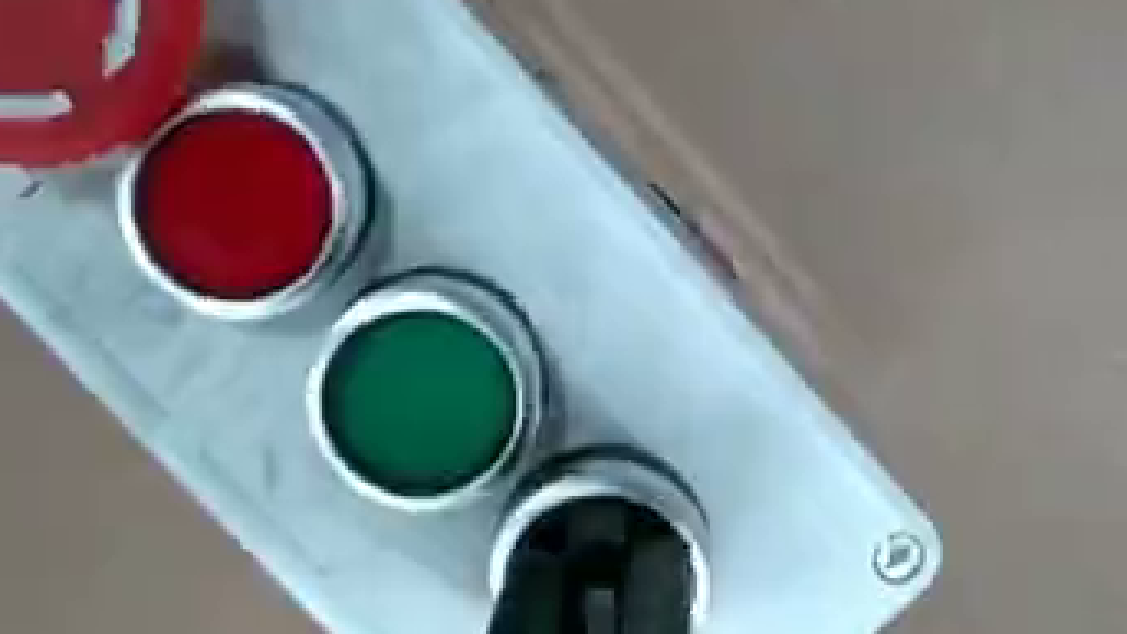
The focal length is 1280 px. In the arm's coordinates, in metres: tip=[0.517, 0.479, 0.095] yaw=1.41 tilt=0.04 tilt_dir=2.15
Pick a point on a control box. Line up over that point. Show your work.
Control box: pixel (619, 225)
Going straight down, the gripper lands at: (628, 399)
Offset right in the picture ≈ 0.001 m
Offset up in the picture ≈ 0.044 m
Picture right, in the arm's axes = (cos(yaw), sin(yaw)) = (cos(1.41), sin(1.41)) = (0.160, 0.987)
Picture up, in the arm's axes = (-sin(yaw), cos(yaw)) = (-0.987, 0.160)
Move = offset right × picture right + offset up × picture up = 0.001 × (0.160, 0.987) + 0.044 × (-0.987, 0.160) = (-0.043, 0.008) m
New position = tip + move = (0.517, 0.479) + (-0.043, 0.008) = (0.474, 0.487) m
Distance to move = √((-0.043)² + 0.008²) = 0.044 m
Lined up already (within 0.02 m)? 0.044 ≥ 0.02, so no
